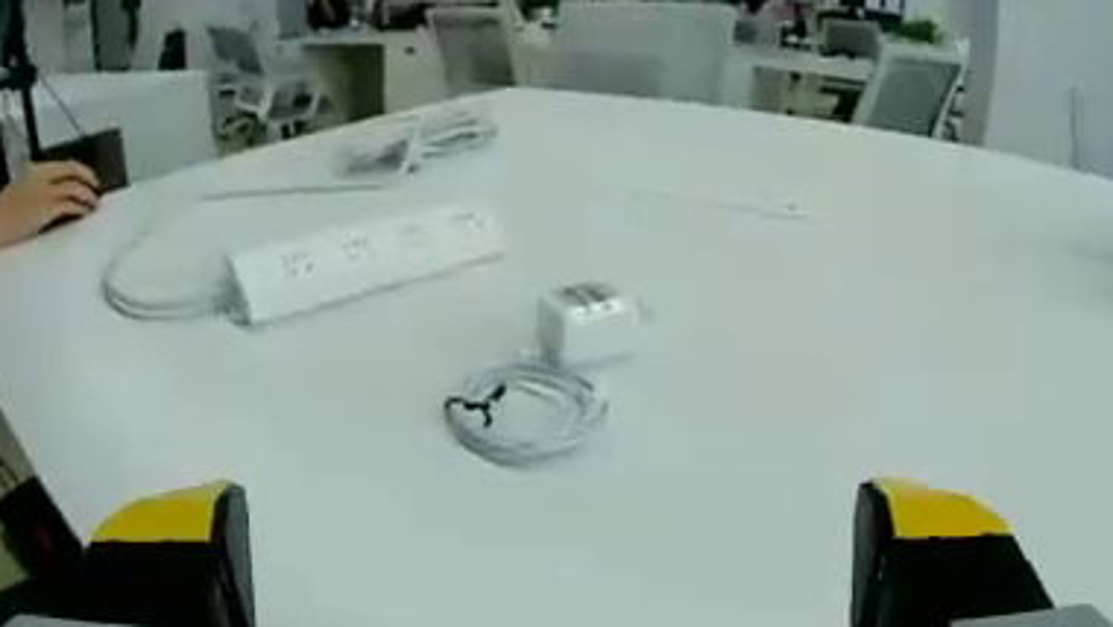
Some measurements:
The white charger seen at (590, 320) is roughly 6 centimeters across.
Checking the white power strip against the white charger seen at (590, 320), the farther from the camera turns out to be the white power strip.
